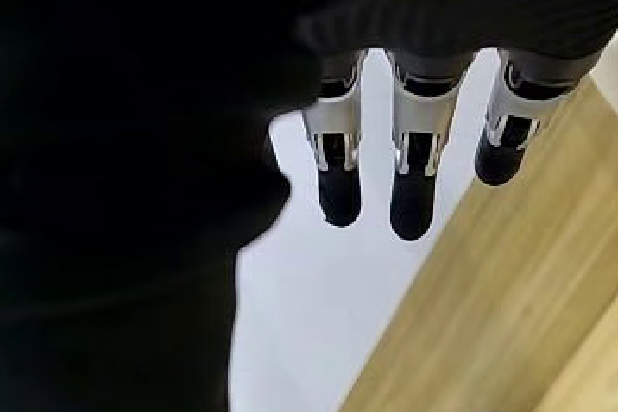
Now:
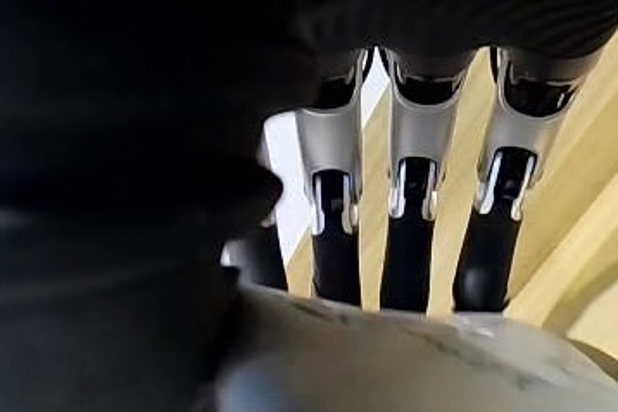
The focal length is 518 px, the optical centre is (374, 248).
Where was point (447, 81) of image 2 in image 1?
on the gripper
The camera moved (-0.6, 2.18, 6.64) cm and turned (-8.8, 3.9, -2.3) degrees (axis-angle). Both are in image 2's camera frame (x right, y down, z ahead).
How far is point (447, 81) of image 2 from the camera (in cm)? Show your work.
In image 1: it moves with the camera, so can't triangulate
Depth by eye ≈ 11.5 cm
